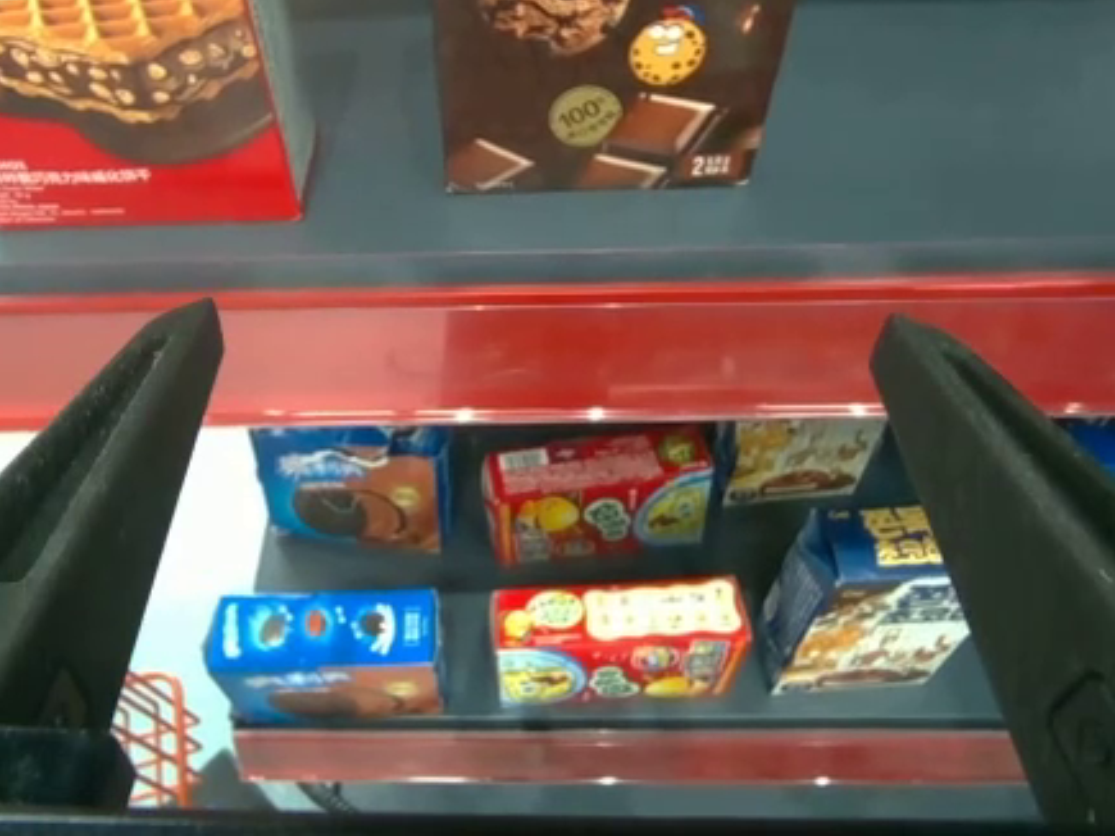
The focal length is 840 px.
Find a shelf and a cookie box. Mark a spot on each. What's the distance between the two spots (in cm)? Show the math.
Shelf: at (993, 144), depth ~ 25.1 cm
Cookie box: at (621, 42), depth ~ 20.9 cm
Gap in the image plane ~ 12.1 cm
Depth gap = 25.1 - 20.9 = 4.2 cm
Distance = sqrt(gap in the image plane**2 + depth gap**2) = sqrt(12.1**2 + 4.2**2) = 12.8 cm
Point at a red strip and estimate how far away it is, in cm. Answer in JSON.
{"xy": [506, 388], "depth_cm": 23.6}
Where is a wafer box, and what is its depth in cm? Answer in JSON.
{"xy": [80, 67], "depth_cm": 20.6}
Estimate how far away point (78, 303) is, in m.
0.23
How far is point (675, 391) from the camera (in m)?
0.23
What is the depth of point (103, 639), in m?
0.09
